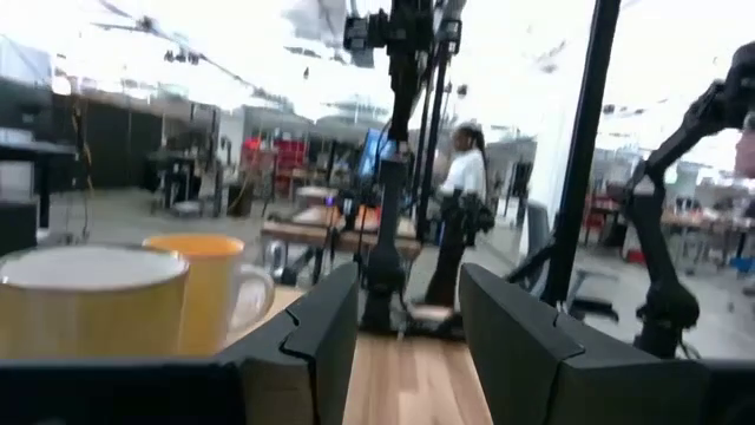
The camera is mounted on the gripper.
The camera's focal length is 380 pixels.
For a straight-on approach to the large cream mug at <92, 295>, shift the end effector 15.2 centimetres left and 4.5 centimetres down.
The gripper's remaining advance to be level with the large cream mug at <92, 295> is 6.5 centimetres.
